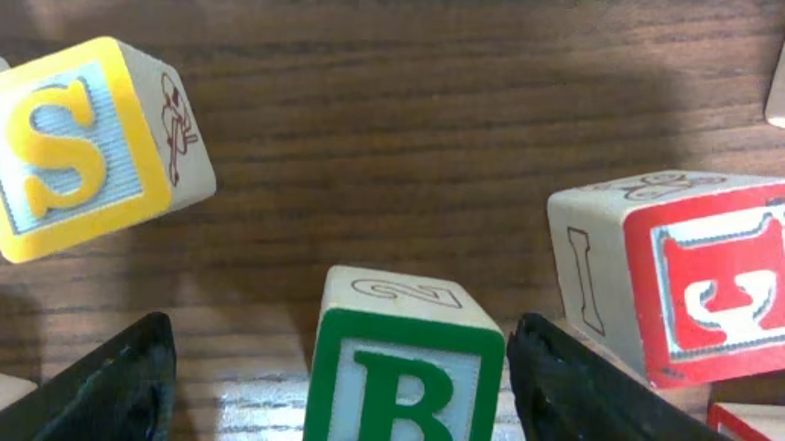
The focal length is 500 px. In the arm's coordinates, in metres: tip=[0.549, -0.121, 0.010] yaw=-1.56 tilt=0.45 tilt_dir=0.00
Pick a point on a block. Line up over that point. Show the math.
Block: at (406, 365)
Spot straight below the gripper: (333, 342)
Offset right in the picture ~ 0.012 m
Offset up in the picture ~ 0.003 m
Picture right, in the arm's axes = (cos(yaw), sin(yaw)) = (cos(-1.56), sin(-1.56)) = (0.011, -1.000)
Picture up, in the arm's axes = (-sin(yaw), cos(yaw)) = (1.000, 0.011)
Move = offset right * picture right + offset up * picture up = 0.012 * (0.011, -1.000) + 0.003 * (1.000, 0.011) = (0.003, -0.012) m
Target = tip + move = (0.549, -0.121) + (0.003, -0.012) = (0.552, -0.133) m
Length of the move = sqrt(0.003**2 + (-0.012)**2) = 0.012 m
Lined up before moving (within 0.02 m)? 0.012 < 0.02, so yes
